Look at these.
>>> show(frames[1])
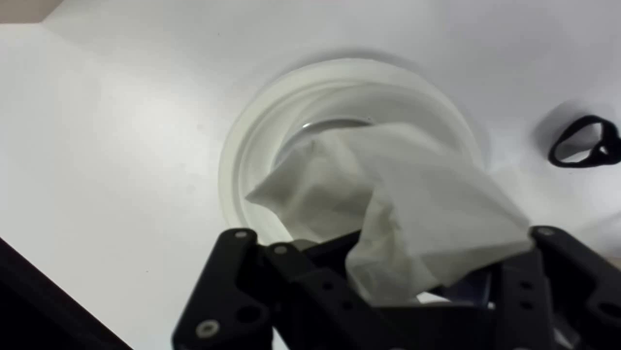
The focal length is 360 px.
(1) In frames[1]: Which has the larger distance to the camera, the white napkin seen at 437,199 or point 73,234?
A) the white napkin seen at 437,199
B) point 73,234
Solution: B)
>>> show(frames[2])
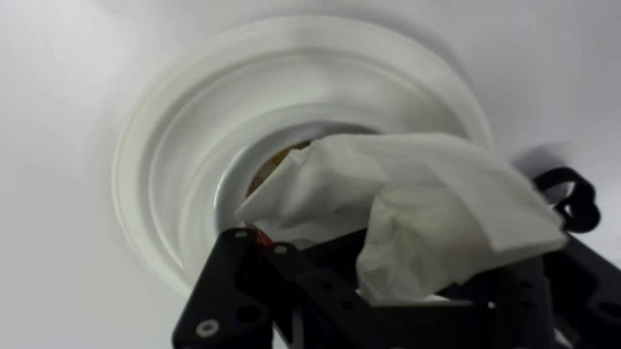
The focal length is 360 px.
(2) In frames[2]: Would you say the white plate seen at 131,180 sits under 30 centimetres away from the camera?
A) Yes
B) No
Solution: A)
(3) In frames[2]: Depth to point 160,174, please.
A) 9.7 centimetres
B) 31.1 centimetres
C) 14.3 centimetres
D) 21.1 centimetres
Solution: C)
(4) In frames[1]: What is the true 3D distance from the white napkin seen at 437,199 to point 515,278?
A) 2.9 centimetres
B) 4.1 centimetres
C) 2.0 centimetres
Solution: B)
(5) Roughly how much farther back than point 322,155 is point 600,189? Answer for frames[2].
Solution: 2.2 centimetres
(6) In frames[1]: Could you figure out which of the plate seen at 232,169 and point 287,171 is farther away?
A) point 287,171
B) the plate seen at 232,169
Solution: B)
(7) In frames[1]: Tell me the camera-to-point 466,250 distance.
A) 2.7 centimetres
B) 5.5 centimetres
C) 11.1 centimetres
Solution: C)
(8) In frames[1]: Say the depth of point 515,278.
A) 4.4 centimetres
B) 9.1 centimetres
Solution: B)
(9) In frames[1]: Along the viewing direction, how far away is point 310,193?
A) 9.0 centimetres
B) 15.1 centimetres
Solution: B)
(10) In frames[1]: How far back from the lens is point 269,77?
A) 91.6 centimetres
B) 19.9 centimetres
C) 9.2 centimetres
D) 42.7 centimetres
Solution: B)
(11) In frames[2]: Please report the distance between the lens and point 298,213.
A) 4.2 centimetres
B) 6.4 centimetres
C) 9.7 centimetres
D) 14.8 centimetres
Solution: D)
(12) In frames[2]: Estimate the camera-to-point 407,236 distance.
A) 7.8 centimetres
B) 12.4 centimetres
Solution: B)
